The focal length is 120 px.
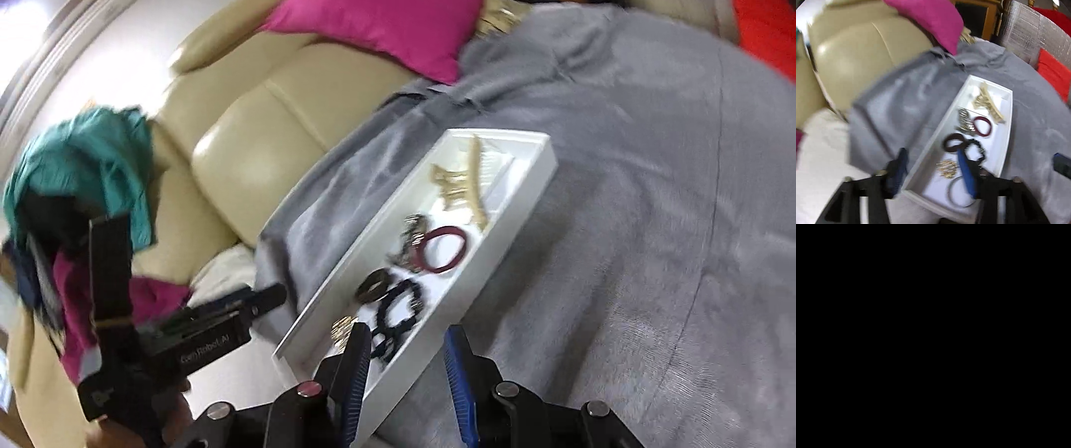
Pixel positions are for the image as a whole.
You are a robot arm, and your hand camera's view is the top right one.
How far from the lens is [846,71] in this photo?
27.0 centimetres

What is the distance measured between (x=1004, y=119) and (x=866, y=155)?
345 millimetres

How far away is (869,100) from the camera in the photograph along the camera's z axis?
11.85 inches

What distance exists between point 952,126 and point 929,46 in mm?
379

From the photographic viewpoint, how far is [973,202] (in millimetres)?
154

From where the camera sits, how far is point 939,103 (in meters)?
0.298

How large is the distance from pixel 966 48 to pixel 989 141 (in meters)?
0.462

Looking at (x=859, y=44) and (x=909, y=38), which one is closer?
(x=859, y=44)

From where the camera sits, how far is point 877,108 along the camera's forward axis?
0.289m

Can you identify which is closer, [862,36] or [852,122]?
[852,122]

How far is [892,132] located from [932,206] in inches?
6.93

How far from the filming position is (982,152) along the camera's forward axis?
0.213 metres

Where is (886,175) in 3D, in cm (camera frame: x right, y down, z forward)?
(-3.6, 4.8, 7.5)

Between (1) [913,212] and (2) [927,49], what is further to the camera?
(2) [927,49]

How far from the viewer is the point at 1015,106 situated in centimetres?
31.6

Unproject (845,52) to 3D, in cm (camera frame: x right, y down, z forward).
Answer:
(-26.9, -19.2, 25.1)

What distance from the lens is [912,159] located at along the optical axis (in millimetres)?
218

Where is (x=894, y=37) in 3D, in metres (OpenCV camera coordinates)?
(-0.137, -0.268, 0.341)

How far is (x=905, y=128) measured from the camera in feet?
0.822

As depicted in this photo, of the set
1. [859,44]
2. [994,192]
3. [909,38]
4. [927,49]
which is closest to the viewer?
[994,192]

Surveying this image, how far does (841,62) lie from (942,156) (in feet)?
1.269

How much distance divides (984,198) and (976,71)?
1.578 ft

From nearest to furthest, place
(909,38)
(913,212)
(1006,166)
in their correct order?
(913,212) < (1006,166) < (909,38)
